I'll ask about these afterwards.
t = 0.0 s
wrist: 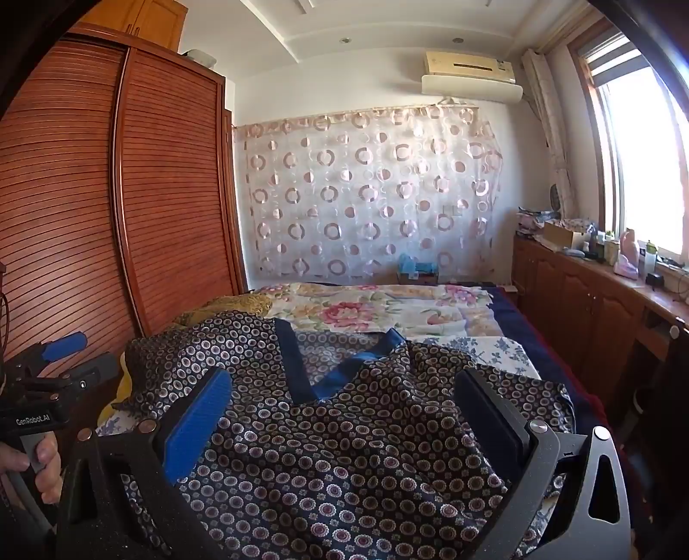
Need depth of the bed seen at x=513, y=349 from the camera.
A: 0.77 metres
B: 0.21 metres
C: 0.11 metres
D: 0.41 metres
D
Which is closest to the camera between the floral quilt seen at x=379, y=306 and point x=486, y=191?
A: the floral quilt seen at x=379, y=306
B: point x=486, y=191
A
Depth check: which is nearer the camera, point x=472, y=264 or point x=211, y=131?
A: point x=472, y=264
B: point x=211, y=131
B
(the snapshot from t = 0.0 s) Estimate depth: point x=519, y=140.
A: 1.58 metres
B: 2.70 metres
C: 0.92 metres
A
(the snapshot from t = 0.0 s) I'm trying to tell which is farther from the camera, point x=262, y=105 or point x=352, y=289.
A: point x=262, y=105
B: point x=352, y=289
A
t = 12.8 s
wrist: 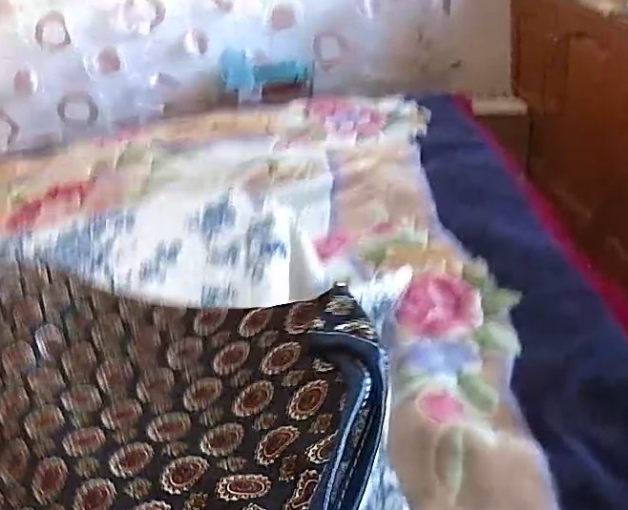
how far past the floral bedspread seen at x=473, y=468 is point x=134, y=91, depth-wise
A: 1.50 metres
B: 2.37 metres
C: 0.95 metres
A
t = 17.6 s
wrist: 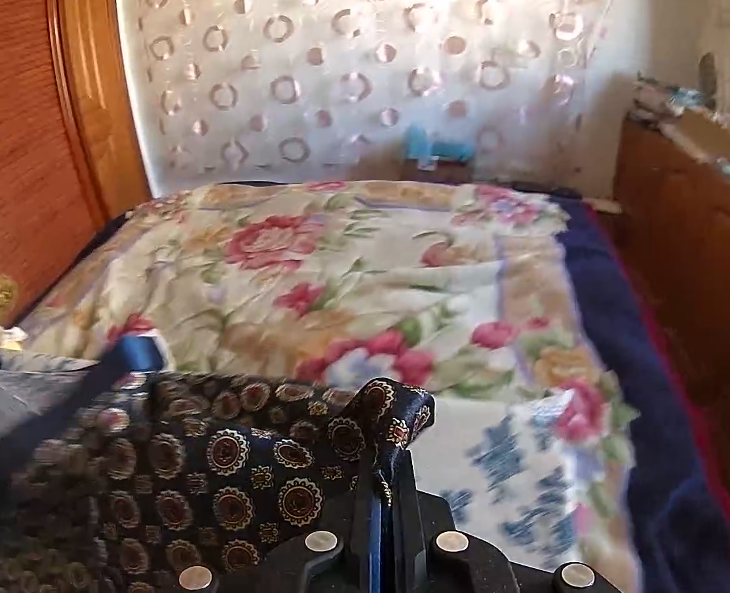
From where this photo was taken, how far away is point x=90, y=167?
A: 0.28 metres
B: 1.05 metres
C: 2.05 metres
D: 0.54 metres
B
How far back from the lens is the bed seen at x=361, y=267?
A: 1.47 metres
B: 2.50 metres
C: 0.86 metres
C
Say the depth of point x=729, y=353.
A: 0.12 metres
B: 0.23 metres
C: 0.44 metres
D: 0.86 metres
D
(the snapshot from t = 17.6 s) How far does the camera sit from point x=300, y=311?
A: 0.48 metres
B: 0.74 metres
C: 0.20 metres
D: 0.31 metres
B
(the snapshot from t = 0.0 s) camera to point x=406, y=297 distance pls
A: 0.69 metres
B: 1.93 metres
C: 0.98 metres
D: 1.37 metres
D
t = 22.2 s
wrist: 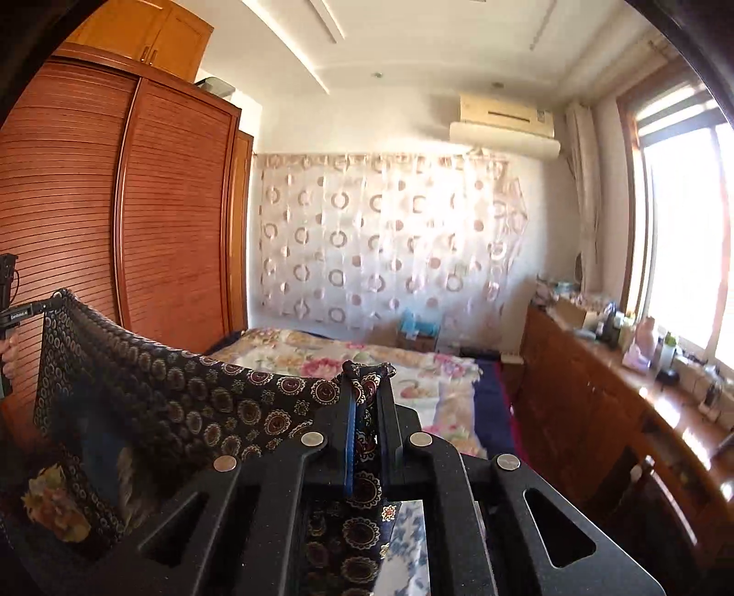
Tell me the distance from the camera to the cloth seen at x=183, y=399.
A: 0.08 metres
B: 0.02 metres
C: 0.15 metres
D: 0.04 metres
C
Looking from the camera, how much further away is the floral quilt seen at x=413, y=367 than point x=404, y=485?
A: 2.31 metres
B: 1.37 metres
B
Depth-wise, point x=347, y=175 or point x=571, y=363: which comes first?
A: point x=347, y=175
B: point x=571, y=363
B
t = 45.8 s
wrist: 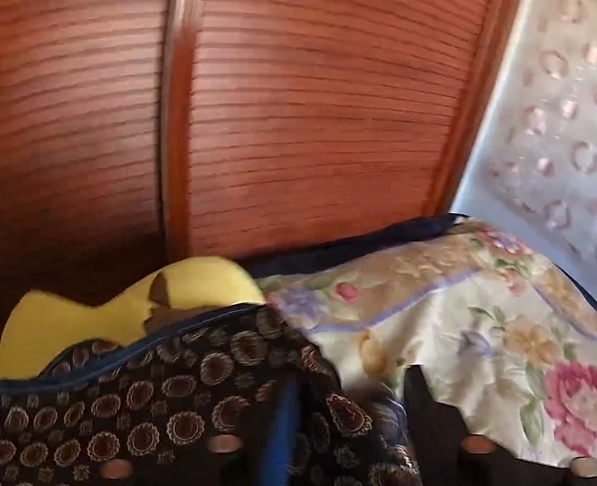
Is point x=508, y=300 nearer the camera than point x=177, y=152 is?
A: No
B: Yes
A
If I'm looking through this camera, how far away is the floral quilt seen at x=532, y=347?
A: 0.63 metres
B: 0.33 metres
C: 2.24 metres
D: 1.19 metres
A
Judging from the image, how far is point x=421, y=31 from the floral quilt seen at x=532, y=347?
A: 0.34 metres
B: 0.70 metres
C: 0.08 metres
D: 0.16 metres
B
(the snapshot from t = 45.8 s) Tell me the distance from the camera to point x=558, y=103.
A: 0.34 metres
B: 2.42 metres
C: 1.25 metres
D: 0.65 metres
C
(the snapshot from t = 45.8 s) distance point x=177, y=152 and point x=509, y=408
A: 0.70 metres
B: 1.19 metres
A
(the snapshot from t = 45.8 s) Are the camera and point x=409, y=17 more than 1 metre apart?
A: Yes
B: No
B
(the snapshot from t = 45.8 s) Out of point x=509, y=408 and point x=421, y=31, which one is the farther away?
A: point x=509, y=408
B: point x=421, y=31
B
